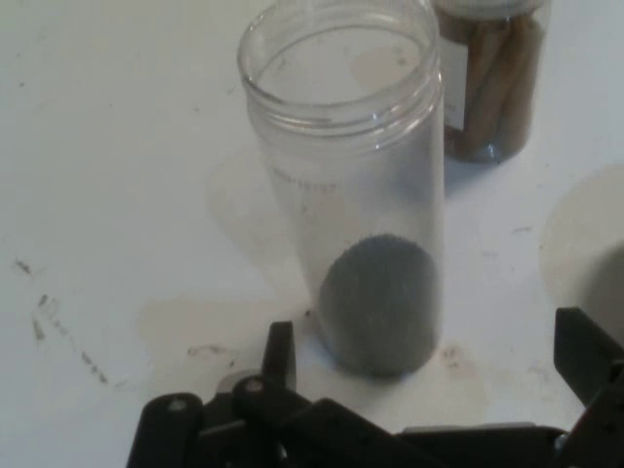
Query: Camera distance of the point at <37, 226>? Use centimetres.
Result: 39.4 cm
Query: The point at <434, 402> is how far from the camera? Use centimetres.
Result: 28.2 cm
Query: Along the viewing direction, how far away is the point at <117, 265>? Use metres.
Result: 0.363 m
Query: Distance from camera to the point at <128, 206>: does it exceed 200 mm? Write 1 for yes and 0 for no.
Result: 1
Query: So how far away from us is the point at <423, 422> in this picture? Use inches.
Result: 11.0 in
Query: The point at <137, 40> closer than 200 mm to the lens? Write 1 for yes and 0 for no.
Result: 0
